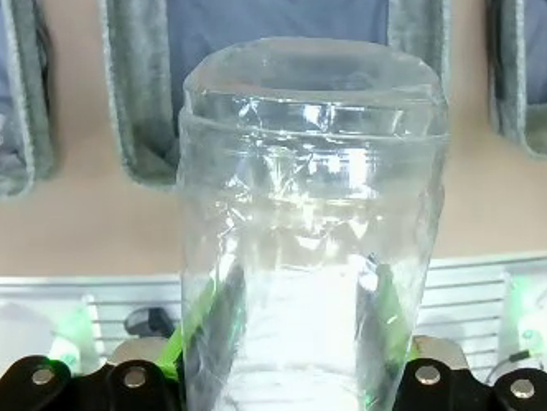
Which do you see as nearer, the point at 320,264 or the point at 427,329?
the point at 320,264

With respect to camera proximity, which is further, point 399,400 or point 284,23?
point 284,23

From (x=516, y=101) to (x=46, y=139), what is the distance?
43.6 centimetres

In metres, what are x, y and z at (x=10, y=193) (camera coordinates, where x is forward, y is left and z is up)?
(0.531, 0.249, 0.008)

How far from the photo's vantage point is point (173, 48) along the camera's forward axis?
54.1 cm

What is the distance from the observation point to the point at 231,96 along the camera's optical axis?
0.331 ft

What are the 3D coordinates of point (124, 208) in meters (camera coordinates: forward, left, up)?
(0.608, 0.154, -0.005)

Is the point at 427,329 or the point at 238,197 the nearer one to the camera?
the point at 238,197

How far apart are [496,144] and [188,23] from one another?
329mm

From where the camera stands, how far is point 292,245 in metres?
0.097

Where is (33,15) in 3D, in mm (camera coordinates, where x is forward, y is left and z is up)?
(513, 227, 175)

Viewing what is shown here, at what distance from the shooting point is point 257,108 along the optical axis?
0.098m

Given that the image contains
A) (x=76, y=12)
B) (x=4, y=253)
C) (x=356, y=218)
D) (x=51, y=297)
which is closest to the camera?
(x=356, y=218)

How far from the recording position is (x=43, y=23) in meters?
0.536

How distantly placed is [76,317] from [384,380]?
30.58 inches

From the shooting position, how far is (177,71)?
1.799 feet

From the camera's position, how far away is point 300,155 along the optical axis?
9.6 cm

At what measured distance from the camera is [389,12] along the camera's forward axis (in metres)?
0.526

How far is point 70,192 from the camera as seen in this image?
60.2 centimetres

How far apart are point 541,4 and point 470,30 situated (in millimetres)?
78

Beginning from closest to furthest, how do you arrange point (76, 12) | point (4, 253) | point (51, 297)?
point (76, 12)
point (4, 253)
point (51, 297)

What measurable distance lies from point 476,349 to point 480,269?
0.437 ft

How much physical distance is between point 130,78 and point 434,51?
0.896 feet
